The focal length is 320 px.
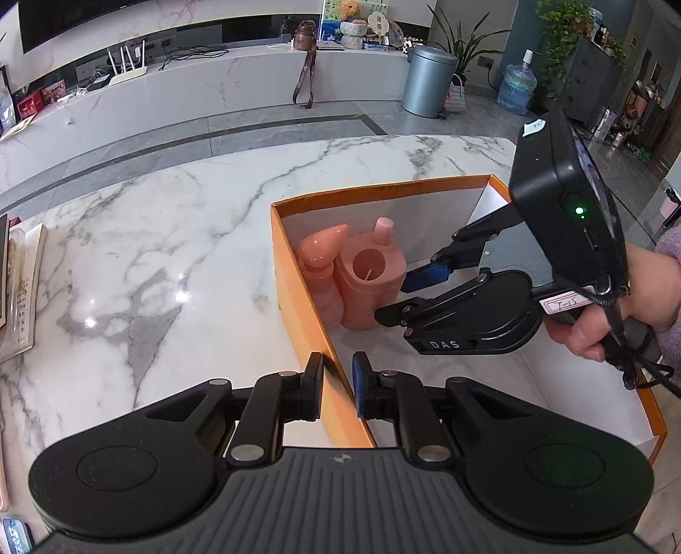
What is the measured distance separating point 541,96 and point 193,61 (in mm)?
2726

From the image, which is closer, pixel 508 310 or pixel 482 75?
pixel 508 310

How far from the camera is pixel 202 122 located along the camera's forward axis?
51.83 inches

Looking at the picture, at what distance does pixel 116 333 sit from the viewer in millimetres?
255

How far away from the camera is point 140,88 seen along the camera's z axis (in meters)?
1.056

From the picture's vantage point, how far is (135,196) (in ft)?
1.219

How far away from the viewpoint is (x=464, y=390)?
85 mm

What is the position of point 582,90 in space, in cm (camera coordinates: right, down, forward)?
(227.3, -182.1, 191.3)

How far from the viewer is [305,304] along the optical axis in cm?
16.7

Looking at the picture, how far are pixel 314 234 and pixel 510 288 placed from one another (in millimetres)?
129

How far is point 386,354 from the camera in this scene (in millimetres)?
278

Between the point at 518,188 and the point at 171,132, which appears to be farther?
the point at 171,132

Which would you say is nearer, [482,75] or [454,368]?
[454,368]

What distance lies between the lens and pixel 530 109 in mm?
2201

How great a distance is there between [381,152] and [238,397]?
1.581 feet

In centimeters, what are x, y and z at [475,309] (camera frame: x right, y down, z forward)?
(7.3, 1.4, 16.3)

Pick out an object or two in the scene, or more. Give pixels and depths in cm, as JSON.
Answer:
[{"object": "orange box", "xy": [295, 274], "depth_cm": 17.6}, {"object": "marble table", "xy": [170, 238], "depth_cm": 33.3}]

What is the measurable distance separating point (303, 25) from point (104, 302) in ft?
5.262
